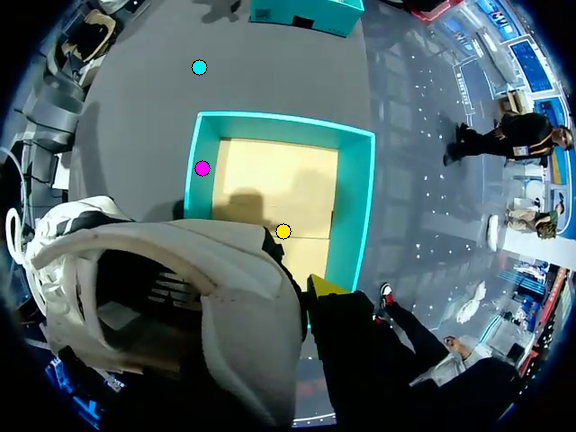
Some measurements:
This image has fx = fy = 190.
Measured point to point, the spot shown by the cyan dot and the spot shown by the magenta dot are 317 mm apart.
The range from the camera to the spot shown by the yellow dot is 427 mm.
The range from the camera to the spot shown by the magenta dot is 309 mm.
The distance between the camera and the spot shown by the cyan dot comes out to 358 mm.
